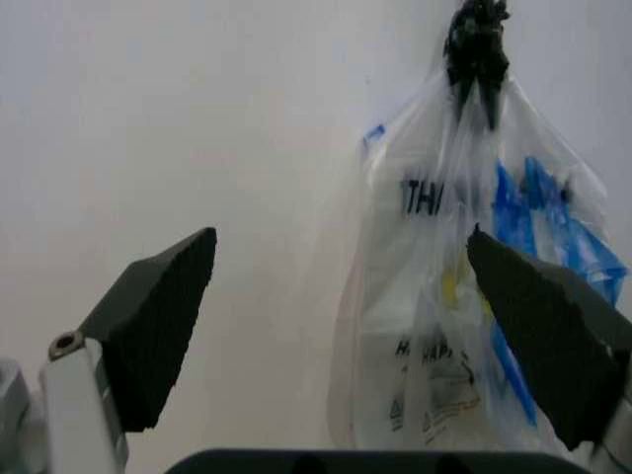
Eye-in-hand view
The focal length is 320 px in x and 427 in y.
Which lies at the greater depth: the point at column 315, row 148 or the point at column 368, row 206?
point at column 315, row 148
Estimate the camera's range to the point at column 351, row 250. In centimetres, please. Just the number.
42
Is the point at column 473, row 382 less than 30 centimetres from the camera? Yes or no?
No
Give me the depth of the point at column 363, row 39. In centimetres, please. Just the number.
39
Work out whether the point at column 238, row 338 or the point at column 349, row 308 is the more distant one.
point at column 238, row 338
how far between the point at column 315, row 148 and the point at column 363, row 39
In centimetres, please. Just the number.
11
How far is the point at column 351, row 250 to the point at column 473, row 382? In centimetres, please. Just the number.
22
